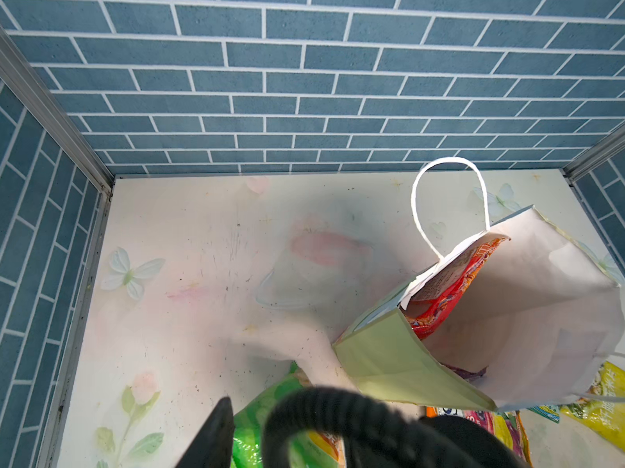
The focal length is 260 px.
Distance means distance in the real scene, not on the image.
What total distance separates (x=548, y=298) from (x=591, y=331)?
0.06 metres

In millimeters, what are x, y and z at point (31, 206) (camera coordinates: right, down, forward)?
(-468, -44, 397)

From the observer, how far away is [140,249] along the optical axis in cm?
49.5

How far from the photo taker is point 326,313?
496mm

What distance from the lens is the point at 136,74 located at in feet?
1.38

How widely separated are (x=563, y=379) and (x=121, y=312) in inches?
23.91

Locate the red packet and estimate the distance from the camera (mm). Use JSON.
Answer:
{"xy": [449, 280], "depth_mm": 353}

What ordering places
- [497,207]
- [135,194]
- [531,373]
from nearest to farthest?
[531,373], [135,194], [497,207]

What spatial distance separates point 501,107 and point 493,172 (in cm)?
19.3

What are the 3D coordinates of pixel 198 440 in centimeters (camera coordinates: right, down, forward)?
(-3.2, 5.3, 6.6)

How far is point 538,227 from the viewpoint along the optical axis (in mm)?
325

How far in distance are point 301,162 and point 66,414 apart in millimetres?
623

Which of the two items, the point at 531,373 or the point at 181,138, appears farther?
the point at 181,138

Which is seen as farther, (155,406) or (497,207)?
(497,207)

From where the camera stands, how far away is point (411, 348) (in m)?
0.24

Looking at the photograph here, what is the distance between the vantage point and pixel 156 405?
1.263 feet

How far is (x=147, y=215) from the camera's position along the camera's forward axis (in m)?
0.53

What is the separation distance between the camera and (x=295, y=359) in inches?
17.68

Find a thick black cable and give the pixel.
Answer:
(327, 398)

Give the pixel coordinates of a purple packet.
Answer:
[467,373]
